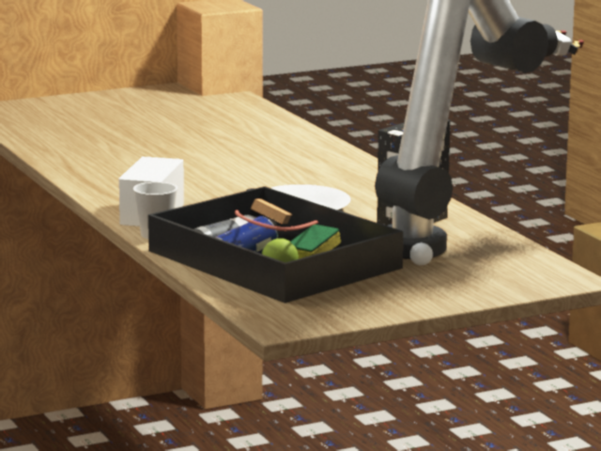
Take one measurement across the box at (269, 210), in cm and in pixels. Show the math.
Real size ~ 7.7 cm
Endpoints: (253, 202), (289, 220)
Apparent size = sqrt((289 - 253)**2 + (220 - 202)**2) = 40 px
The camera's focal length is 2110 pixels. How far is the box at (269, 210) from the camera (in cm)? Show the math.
Depth = focal length * real size / apparent size = 2110 * 7.7 / 40 = 406.2 cm
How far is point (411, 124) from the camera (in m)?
4.055
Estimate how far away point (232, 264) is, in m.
3.928
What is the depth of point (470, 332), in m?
6.131
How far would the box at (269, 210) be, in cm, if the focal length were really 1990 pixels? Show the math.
Depth = focal length * real size / apparent size = 1990 * 7.7 / 40 = 383.1 cm
